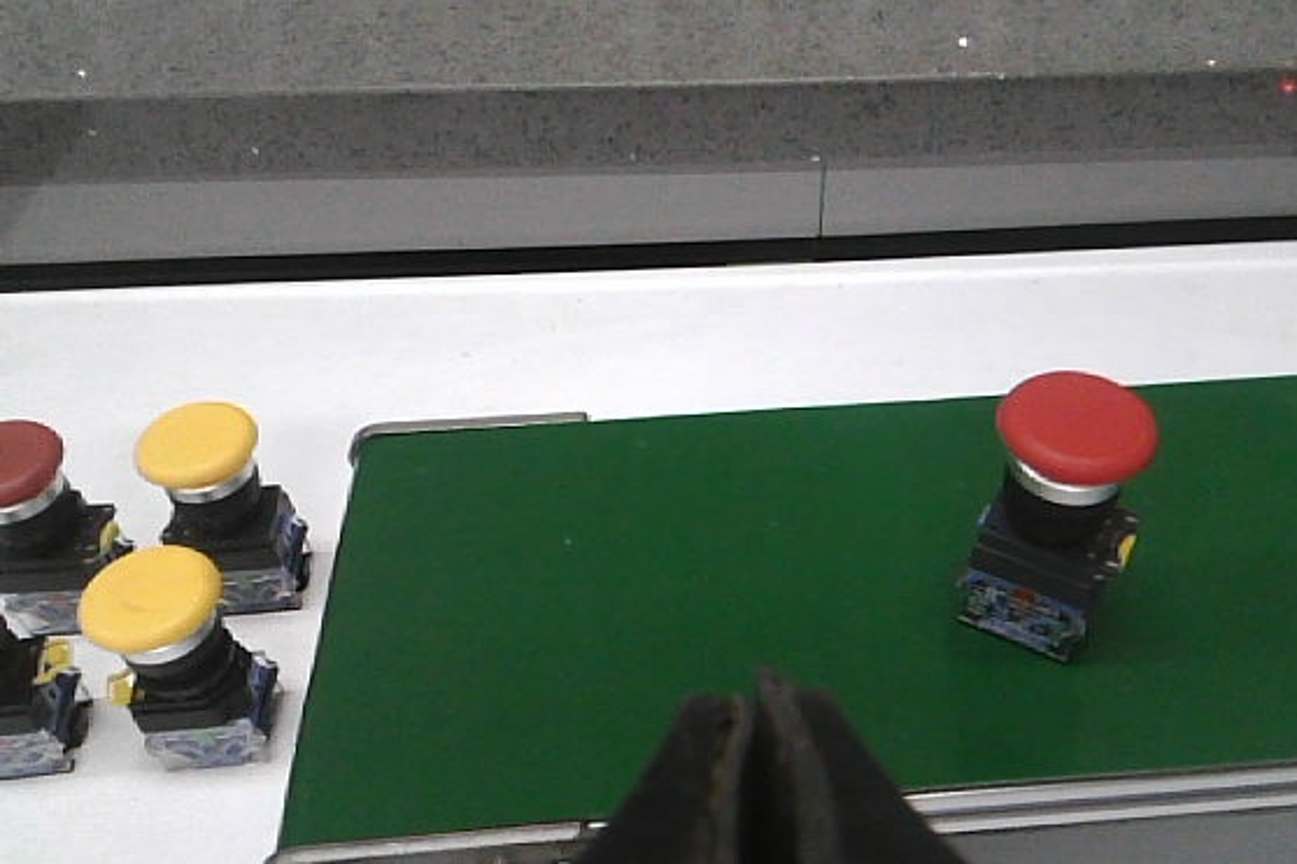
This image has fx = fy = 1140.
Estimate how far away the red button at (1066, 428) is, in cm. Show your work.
Real size ~ 3.8 cm
Endpoints: (997, 428), (1156, 428)
Apparent size = 1156 - 997 = 159 px
Depth = focal length * real size / apparent size = 1140 * 3.8 / 159 = 27.2 cm
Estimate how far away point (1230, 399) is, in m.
0.396
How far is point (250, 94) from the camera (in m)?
0.493
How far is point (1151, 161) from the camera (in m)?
0.550
